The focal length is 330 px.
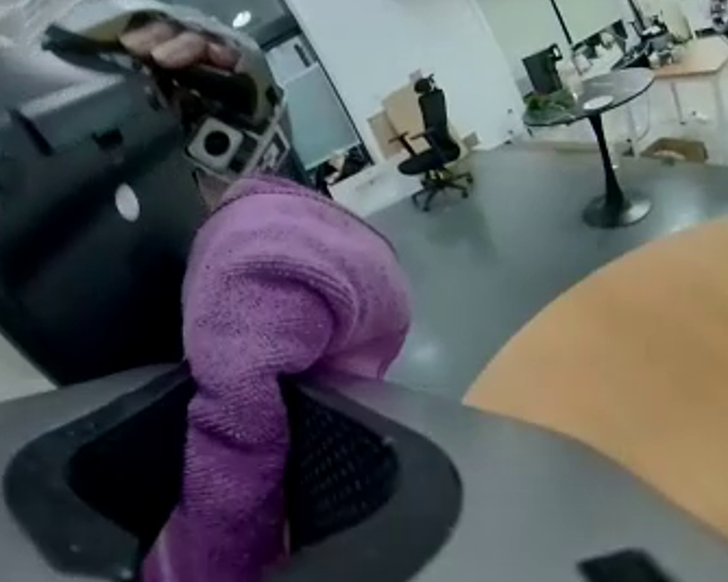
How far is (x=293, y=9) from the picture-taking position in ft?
9.981

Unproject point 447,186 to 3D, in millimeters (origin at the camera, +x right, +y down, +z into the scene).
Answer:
(809, -923, 3070)

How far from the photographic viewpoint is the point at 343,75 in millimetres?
3551

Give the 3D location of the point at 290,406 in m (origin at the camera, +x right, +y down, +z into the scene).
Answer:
(-0.021, 0.037, 0.104)

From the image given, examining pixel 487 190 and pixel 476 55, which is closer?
pixel 487 190

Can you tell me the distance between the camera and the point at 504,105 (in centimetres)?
411.3

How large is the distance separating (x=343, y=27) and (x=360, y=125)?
4.170 ft

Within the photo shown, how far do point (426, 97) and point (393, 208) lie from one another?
46.14 inches

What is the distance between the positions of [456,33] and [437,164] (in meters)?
2.241

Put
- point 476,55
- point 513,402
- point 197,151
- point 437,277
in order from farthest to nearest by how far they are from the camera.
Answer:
point 476,55 > point 437,277 > point 513,402 > point 197,151

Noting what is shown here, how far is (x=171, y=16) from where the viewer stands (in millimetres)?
108

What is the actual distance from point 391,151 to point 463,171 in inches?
37.74

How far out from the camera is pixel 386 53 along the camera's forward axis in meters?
3.523

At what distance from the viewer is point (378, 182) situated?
356.7 cm

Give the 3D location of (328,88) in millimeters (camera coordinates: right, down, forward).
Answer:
(-319, -2562, 3732)

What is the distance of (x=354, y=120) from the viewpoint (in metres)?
3.837

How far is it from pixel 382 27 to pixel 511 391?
437.3cm

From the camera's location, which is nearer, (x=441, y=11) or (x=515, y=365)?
(x=515, y=365)

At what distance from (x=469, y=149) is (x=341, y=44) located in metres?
2.075

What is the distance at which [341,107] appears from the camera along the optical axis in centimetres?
387.0

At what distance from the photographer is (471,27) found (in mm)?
3586

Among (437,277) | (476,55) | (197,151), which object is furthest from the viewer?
(476,55)

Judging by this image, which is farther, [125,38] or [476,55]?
[476,55]
